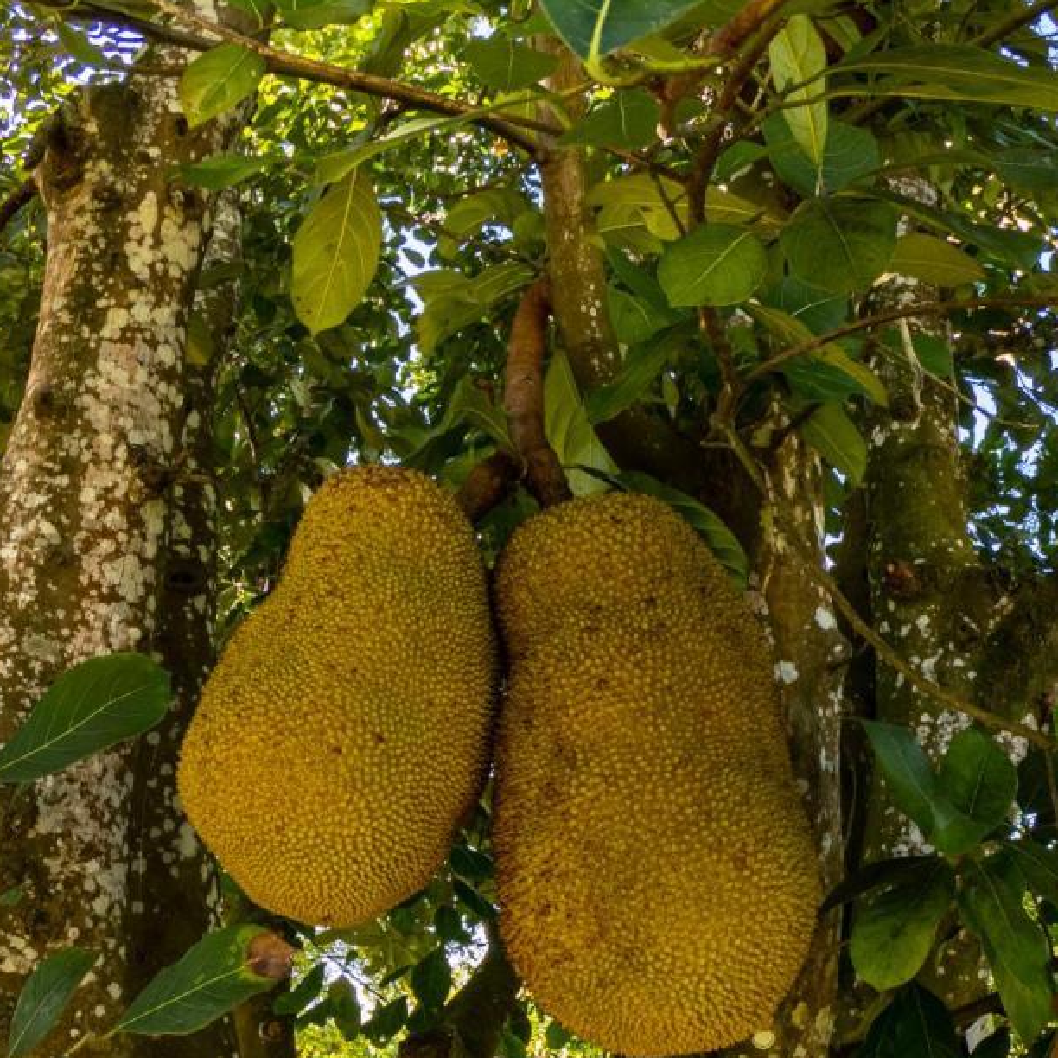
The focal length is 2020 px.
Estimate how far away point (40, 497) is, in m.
1.812
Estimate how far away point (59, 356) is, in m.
1.874
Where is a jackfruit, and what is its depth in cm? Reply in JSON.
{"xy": [643, 785], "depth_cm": 140.2}
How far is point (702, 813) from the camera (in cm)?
139.5
